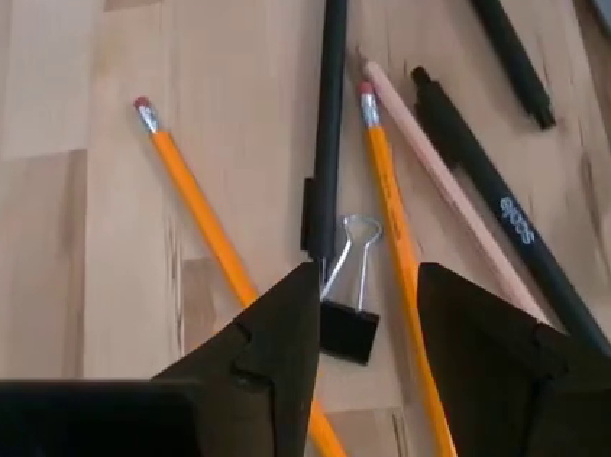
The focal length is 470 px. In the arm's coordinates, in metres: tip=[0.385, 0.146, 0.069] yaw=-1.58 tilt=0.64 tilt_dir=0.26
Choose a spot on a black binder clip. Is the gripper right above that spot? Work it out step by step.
Black binder clip: at (349, 317)
Spot straight below the gripper: (396, 297)
Error right in the picture: about -0.017 m
Error up in the picture: about -0.007 m
Picture right, in the arm's axes = (cos(yaw), sin(yaw)) = (cos(-1.58), sin(-1.58)) = (-0.009, -1.000)
Picture up, in the arm's axes = (-sin(yaw), cos(yaw)) = (1.000, -0.009)
Move = error right * picture right + error up * picture up = -0.017 * (-0.009, -1.000) + (-0.007) * (1.000, -0.009) = (-0.007, 0.017) m
New position = tip + move = (0.385, 0.146) + (-0.007, 0.017) = (0.378, 0.163) m
Distance to move = sqrt((-0.007)^2 + 0.017^2) = 0.018 m
Lined up (within 0.02 m)? 0.018 < 0.02, so yes
